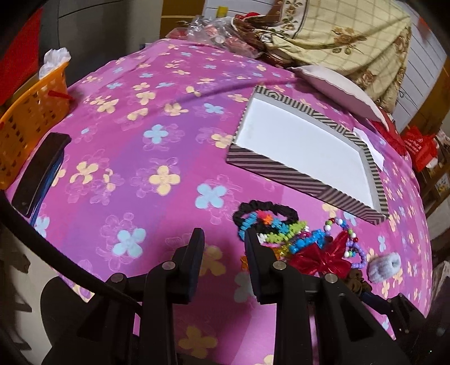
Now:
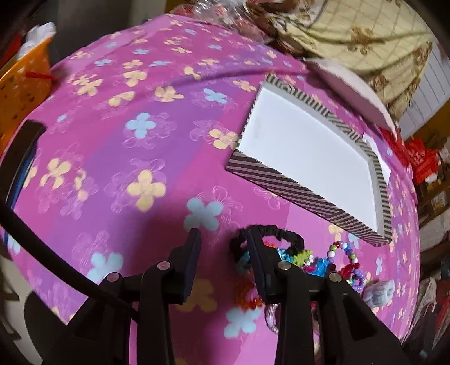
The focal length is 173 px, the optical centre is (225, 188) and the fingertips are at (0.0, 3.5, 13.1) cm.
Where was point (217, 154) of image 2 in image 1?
[218, 151]
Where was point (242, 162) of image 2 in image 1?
[238, 153]
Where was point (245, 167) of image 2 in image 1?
[241, 157]
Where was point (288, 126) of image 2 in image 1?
[277, 127]
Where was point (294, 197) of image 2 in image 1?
[286, 179]
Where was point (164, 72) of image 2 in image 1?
[169, 92]
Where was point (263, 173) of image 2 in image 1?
[256, 160]
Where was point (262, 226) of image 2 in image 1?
[260, 201]
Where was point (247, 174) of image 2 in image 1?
[243, 164]
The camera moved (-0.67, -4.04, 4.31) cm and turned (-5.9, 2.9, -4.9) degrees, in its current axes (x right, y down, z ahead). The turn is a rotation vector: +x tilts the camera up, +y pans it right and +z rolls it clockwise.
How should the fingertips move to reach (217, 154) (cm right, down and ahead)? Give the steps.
Same point in image 1: (218, 151)
Lens distortion: small
Corrected for the turn = (218, 151) rotated by (5.9, -2.9, 4.9) degrees = (213, 131)
Parallax in y = 131 - 154 = -23 px
Pixels from centre = 131 - 188 = -57 px
Depth = (focal length · move down - pixels from centre · move ahead) / parallax = (173 · (-4.04) - (-57) · 4.31) / (-23) = (-698.92 - (-245.67)) / (-23) = -453.25 / (-23) = 19.7 cm
Right of the camera = (x - centre x) · depth / focal length = (217 - 225) · 19.7 / 173 = -0.9 cm
Down from the camera = (y - centre y) · depth / focal length = (154 - 188) · 19.7 / 173 = -3.9 cm
From the fingertips = (right, down, depth) - fingertips = (-0.9, -3.9, 19.7) - (0.0, 3.5, 13.1) = (-0.9, -7.4, 6.6) cm
Between the fingers? no
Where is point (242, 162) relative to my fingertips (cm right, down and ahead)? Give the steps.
Same point in image 1: (238, 153)
Lens distortion: small
Corrected for the turn = (238, 153) rotated by (5.9, -2.9, 4.9) degrees = (233, 135)
Parallax in y = 135 - 162 = -27 px
Pixels from centre = 135 - 188 = -53 px
Depth = (focal length · move down - pixels from centre · move ahead) / parallax = (173 · (-4.04) - (-53) · 4.31) / (-27) = (-698.92 - (-228.43)) / (-27) = -470.49 / (-27) = 17.4 cm
Right of the camera = (x - centre x) · depth / focal length = (242 - 225) · 17.4 / 173 = 1.7 cm
Down from the camera = (y - centre y) · depth / focal length = (162 - 188) · 17.4 / 173 = -2.6 cm
From the fingertips = (right, down, depth) - fingertips = (1.7, -2.6, 17.4) - (0.0, 3.5, 13.1) = (1.7, -6.1, 4.3) cm
Between the fingers? no
